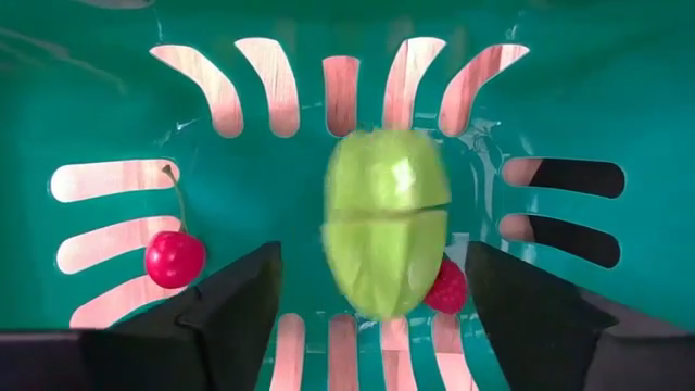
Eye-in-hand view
1. Pulling a string tight with the strawberry near (445, 299) as the anchor and the red cherry near (175, 251) as the far end, which way does it stretch in the image, left or right?
left
2. If a tool sweeps the red cherry near (175, 251) leftward in the camera image, does the red cherry near (175, 251) get closer to the strawberry near (445, 299)?
no
